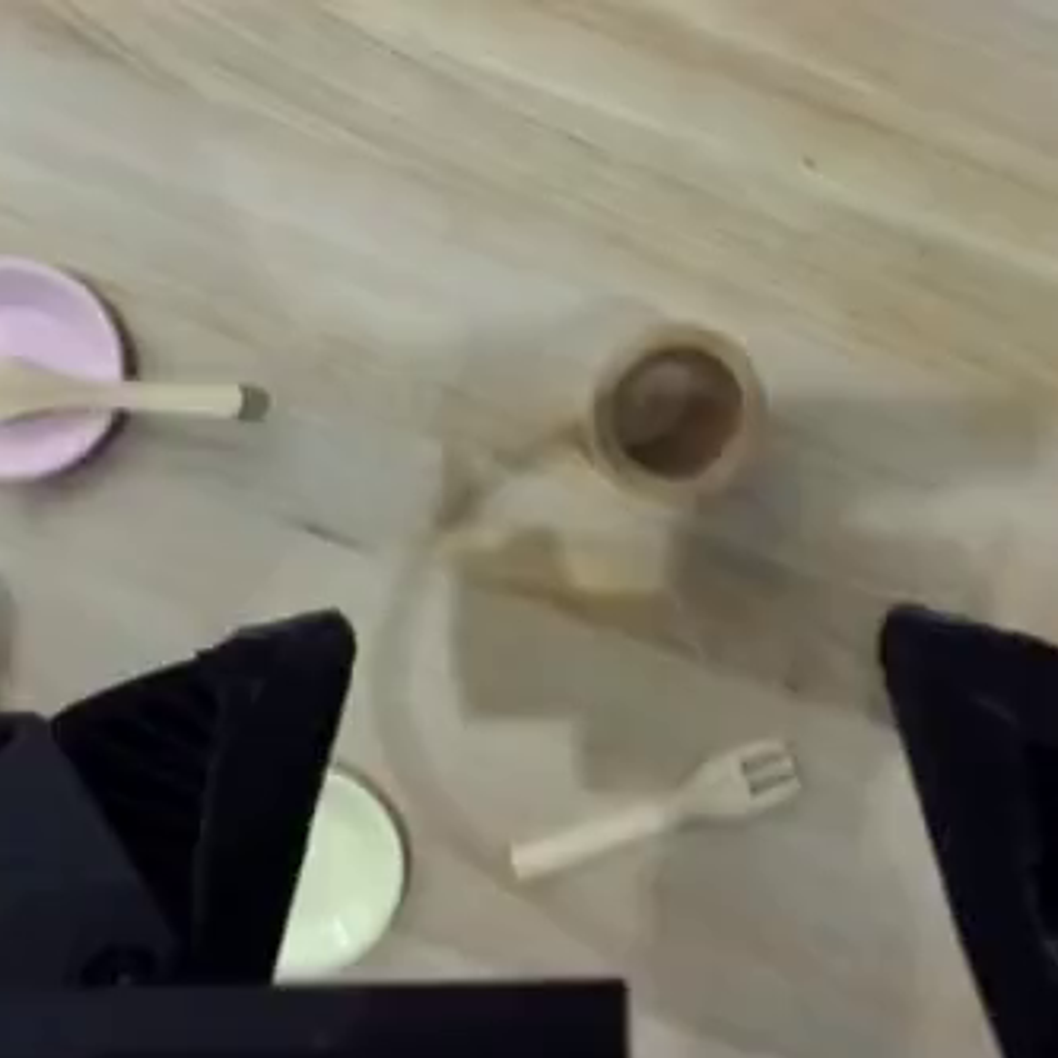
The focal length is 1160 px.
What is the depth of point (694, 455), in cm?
38.9
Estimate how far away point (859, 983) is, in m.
0.448
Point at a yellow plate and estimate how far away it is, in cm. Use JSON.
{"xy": [347, 878], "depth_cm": 43.3}
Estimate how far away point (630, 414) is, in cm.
39.3
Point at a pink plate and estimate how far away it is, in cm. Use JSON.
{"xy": [4, 332], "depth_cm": 42.0}
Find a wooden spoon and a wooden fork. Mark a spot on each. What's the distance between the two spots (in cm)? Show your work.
Wooden spoon: pixel (112, 398), depth ~ 41.0 cm
Wooden fork: pixel (659, 821), depth ~ 43.8 cm
Gap across the image ~ 24.9 cm
Depth gap = 43.8 - 41.0 = 2.8 cm
Straight-line distance = sqrt(gap across the image**2 + depth gap**2) = sqrt(24.9**2 + 2.8**2) = 25.1 cm
